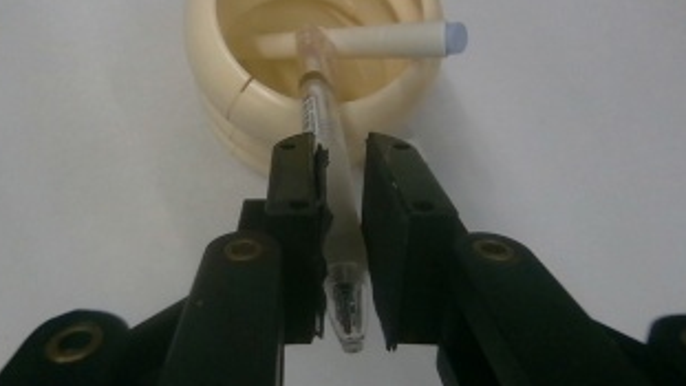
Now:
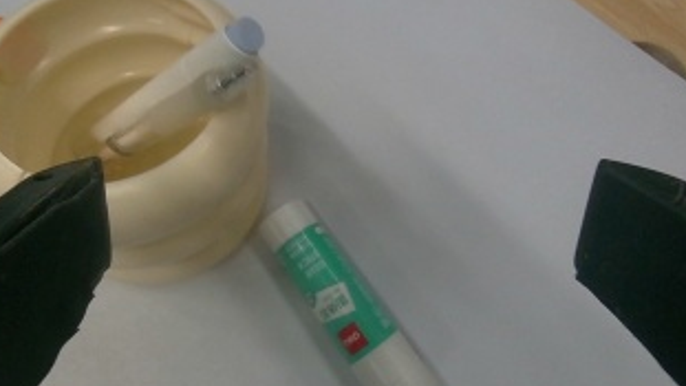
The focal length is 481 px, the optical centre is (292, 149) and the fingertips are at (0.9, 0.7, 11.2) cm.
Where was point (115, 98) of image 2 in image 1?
[298, 9]
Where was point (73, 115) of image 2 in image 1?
[252, 8]
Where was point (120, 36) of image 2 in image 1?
out of view
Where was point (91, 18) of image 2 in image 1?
out of view
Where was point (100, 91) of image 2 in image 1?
out of view
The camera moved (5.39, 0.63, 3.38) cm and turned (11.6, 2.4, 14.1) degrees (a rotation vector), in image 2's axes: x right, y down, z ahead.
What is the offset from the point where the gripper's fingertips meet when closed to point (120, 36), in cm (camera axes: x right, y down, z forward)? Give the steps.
Match in image 1: out of view, so can't triangulate
Depth ≈ 19.7 cm
Right of the camera = (x - centre x) · depth / focal length = (120 - 292) · 19.7 / 481 = -7.0 cm
Down from the camera = (y - centre y) · depth / focal length = (36 - 149) · 19.7 / 481 = -4.6 cm
Offset = (right, down, depth) - fingertips = (-7.0, -4.6, 19.7) - (0.9, 0.7, 11.2) = (-7.9, -5.3, 8.5) cm
Between the fingers? no
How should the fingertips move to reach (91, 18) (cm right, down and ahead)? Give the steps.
Match in image 1: out of view, so can't triangulate
Depth ≈ 18.3 cm
Right of the camera = (x - centre x) · depth / focal length = (91 - 292) · 18.3 / 481 = -7.6 cm
Down from the camera = (y - centre y) · depth / focal length = (18 - 149) · 18.3 / 481 = -5.0 cm
Offset = (right, down, depth) - fingertips = (-7.6, -5.0, 18.3) - (0.9, 0.7, 11.2) = (-8.5, -5.7, 7.1) cm
Between the fingers? no
